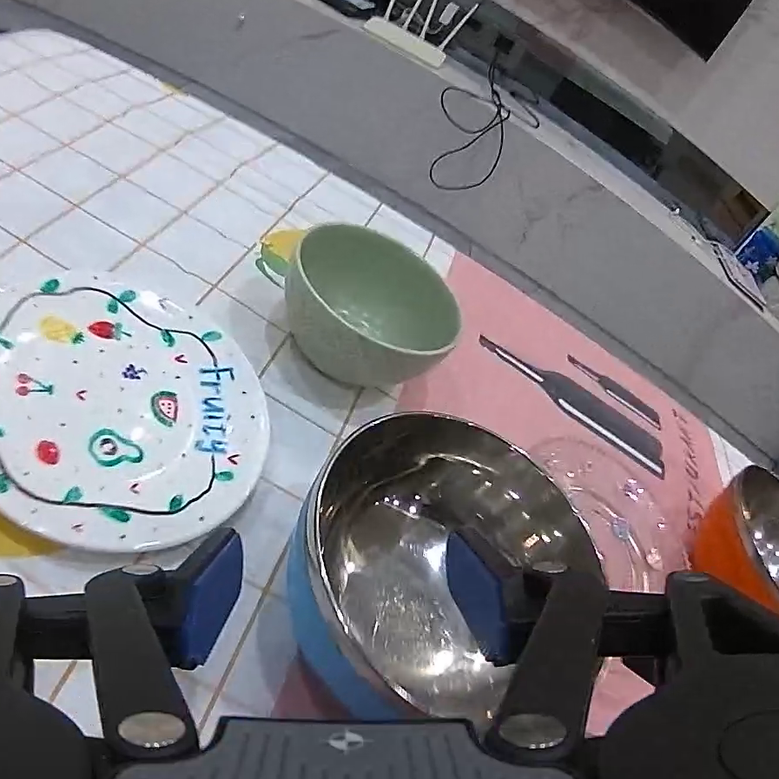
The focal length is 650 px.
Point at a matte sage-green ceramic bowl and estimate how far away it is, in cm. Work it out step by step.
Position in the image: (372, 305)
Edge pixels: (285, 275), (452, 348)
Apparent size = √((452 − 285)² + (348 − 275)²) = 182 px
Actual size ≈ 9.4 cm
Depth = focal length × actual size ÷ apparent size = 650 × 9.4 ÷ 182 = 33.6 cm
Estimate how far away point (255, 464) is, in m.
0.270
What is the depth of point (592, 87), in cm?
143.9
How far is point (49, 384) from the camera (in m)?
0.254
